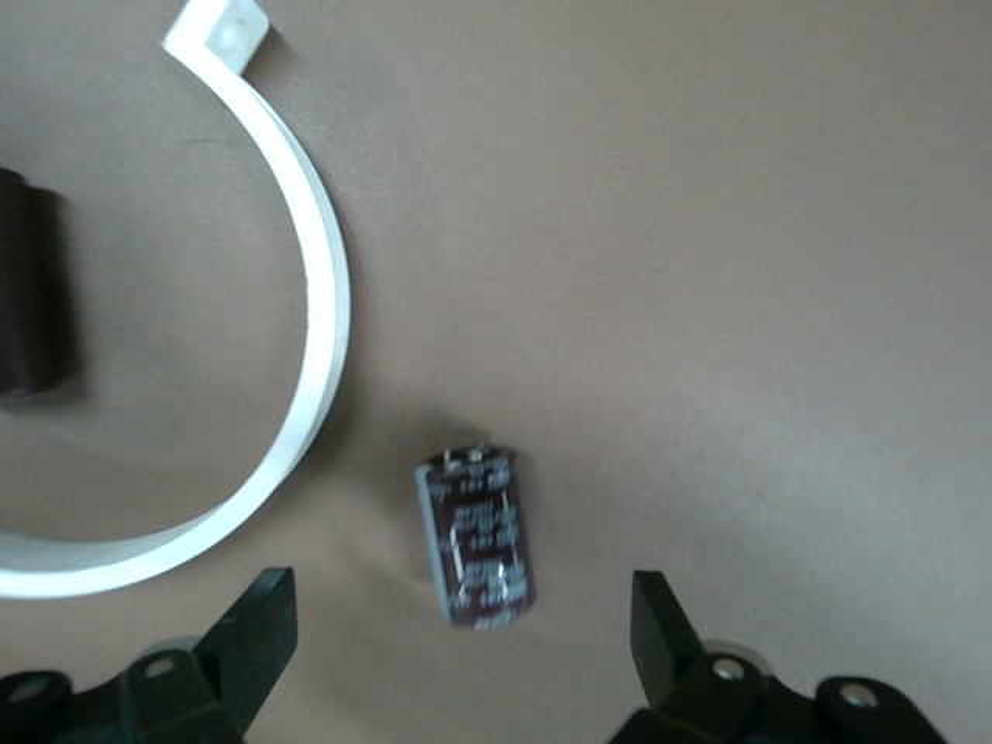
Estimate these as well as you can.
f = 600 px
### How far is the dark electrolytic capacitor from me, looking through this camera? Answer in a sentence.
By my estimate, the dark electrolytic capacitor is 16.9 cm from the camera.

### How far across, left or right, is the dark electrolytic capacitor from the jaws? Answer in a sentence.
The off-center distance of the dark electrolytic capacitor from the gripper centerline is 0.4 cm right.

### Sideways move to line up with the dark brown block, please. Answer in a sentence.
I need to move sideways to line up with the dark brown block, and the move is 12.4 cm left.

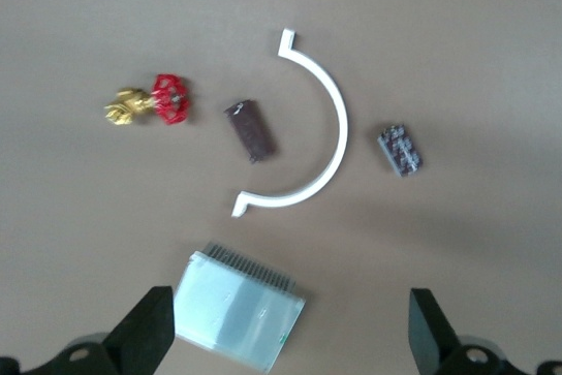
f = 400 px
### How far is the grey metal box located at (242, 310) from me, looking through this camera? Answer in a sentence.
By my estimate, the grey metal box located at (242, 310) is 43.0 cm from the camera.

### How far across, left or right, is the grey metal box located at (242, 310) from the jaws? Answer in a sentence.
The off-center distance of the grey metal box located at (242, 310) from the gripper centerline is 7.0 cm left.

